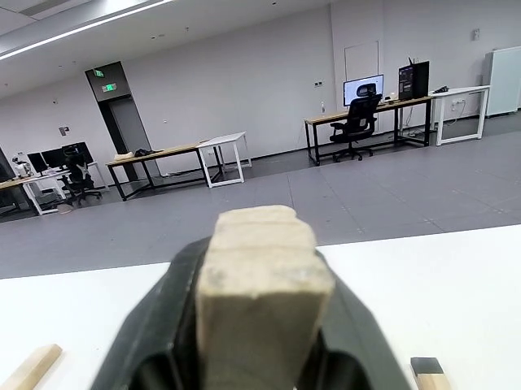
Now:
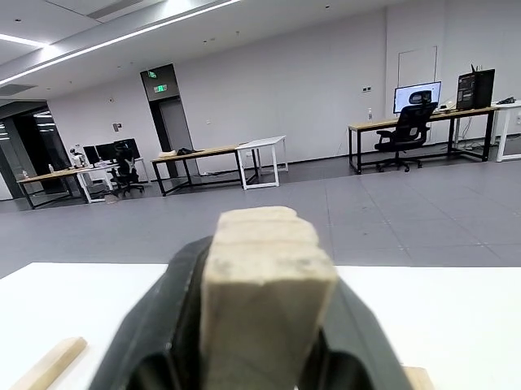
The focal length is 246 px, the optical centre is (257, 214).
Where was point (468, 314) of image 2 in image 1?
[405, 273]
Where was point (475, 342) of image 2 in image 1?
[411, 294]
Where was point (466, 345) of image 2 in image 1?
[403, 298]
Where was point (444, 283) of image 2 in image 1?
[386, 251]
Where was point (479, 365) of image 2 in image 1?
[414, 312]
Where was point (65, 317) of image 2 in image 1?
[34, 329]
